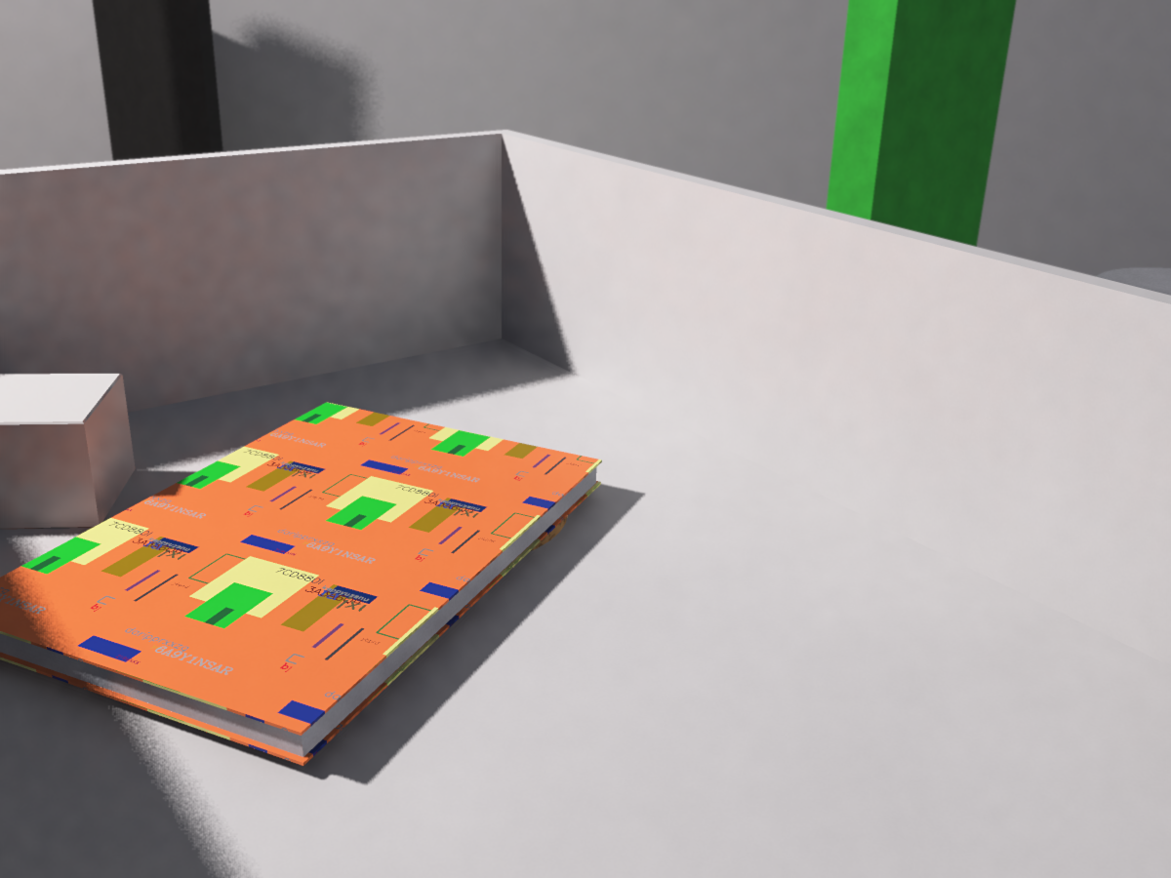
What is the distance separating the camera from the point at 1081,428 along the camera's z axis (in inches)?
15.53

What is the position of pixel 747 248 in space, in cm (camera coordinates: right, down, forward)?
(6.9, -8.2, 50.4)

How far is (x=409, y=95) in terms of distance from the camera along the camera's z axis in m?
3.482

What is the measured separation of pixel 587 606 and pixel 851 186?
1.721 metres

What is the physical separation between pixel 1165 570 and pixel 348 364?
0.408m

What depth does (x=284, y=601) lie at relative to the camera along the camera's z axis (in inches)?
14.97

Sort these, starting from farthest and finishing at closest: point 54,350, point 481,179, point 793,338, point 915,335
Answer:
point 481,179 → point 54,350 → point 793,338 → point 915,335

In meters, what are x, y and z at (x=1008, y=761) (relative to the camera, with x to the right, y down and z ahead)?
(0.122, 0.093, 0.339)

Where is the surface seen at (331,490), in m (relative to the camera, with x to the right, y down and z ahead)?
(-0.099, 0.020, 0.457)

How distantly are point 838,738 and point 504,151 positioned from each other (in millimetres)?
399

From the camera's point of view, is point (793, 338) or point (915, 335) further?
point (793, 338)

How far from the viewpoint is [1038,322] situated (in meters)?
0.399

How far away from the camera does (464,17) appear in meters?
3.425

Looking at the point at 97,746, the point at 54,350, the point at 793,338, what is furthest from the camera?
the point at 54,350

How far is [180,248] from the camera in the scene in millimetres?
552

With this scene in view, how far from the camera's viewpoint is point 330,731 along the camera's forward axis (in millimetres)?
335

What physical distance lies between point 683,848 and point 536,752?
54mm

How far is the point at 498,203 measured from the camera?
25.60 inches

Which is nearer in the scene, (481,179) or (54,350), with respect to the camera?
(54,350)

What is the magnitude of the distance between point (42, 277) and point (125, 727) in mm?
259

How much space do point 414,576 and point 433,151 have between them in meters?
0.295

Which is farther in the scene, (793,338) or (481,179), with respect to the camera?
(481,179)

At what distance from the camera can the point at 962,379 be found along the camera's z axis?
429mm
